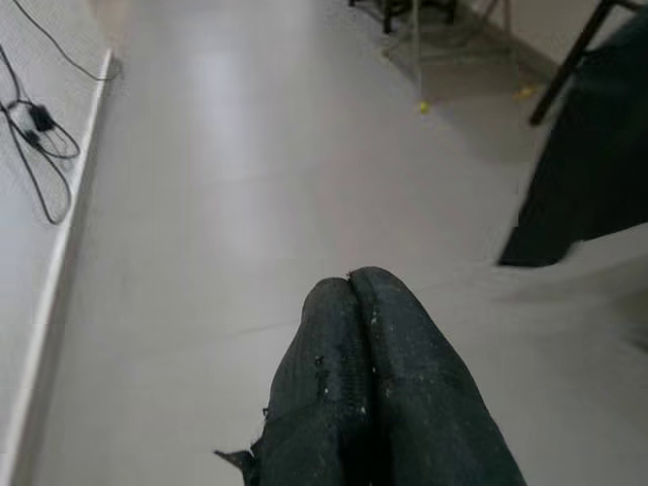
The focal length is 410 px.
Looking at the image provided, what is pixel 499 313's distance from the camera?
93.2cm

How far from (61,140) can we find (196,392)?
786 millimetres

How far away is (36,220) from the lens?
3.075 feet

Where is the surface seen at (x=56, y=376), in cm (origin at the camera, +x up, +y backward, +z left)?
(-28.3, -86.9, 57.6)

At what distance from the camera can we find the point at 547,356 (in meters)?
0.866

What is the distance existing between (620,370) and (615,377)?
0.021m

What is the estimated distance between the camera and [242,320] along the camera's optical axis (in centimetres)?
93.4

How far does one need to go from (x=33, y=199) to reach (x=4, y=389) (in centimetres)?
42.0

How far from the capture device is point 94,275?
3.360ft

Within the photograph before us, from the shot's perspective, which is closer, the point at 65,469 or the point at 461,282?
the point at 65,469

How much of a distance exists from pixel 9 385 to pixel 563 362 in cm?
108.9

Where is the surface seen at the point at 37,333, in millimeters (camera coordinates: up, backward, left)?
(-191, -859, 607)

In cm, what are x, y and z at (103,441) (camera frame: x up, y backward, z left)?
(-38.6, -79.3, 43.3)

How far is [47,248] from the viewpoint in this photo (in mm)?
958

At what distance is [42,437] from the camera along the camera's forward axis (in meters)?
0.797

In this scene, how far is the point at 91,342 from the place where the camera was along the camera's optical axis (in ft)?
2.987

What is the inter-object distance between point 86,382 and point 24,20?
910mm

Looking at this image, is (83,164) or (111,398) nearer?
(111,398)

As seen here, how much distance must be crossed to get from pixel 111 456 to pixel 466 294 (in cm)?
80.9

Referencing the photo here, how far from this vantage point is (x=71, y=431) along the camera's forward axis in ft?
2.631
